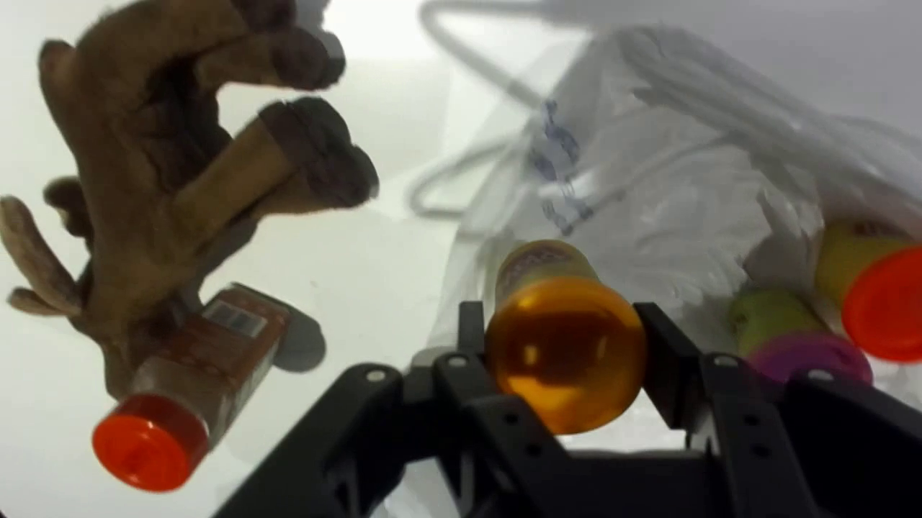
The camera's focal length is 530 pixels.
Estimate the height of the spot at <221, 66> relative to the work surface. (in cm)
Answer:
It's 2.5 centimeters up.
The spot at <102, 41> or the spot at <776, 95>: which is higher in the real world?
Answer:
The spot at <102, 41> is higher.
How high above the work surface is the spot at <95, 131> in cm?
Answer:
It's 5.2 centimeters up.
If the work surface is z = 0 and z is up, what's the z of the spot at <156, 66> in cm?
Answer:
Its height is 4.5 centimeters.
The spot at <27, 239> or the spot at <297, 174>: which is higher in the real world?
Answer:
It's the spot at <27, 239>.
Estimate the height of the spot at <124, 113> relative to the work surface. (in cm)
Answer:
It's 4.9 centimeters up.
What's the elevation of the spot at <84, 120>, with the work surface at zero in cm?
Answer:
It's 5.1 centimeters up.
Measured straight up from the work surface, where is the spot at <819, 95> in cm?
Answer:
Its height is 0.0 centimeters.
